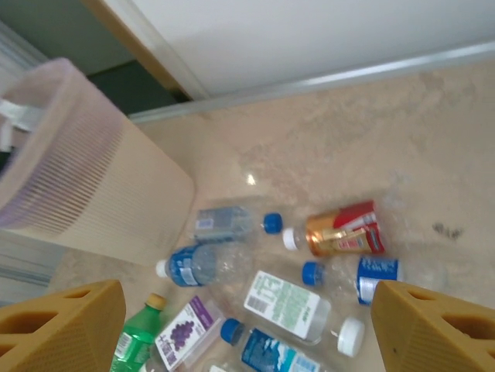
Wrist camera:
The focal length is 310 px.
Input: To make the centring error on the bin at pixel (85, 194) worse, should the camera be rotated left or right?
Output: right
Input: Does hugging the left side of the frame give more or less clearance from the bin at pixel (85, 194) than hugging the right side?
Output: less
